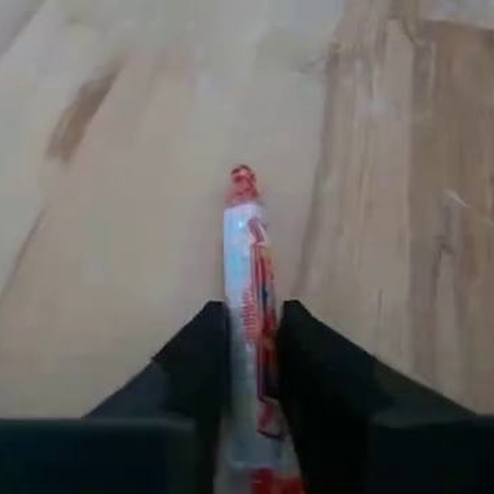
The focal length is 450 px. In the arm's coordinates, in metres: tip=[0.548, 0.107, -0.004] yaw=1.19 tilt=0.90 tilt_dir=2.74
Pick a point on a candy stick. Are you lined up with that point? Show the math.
Candy stick: at (246, 275)
Spot straight below the gripper: (253, 323)
Error right in the image ≈ -0.004 m
Error up in the image ≈ 0.004 m
Image right, in the arm's axes = (cos(yaw), sin(yaw)) = (cos(1.19), sin(1.19)) = (0.372, 0.928)
Image up, in the arm's axes = (-sin(yaw), cos(yaw)) = (-0.928, 0.372)
Move = error right × image right + error up × image up = -0.004 × (0.372, 0.928) + 0.004 × (-0.928, 0.372) = (-0.005, -0.002) m
Goal = tip + move = (0.548, 0.107) + (-0.005, -0.002) = (0.543, 0.105) m
Distance to move = √((-0.005)² + (-0.002)²) = 0.005 m
Lined up (within 0.02 m)? 0.005 < 0.02, so yes
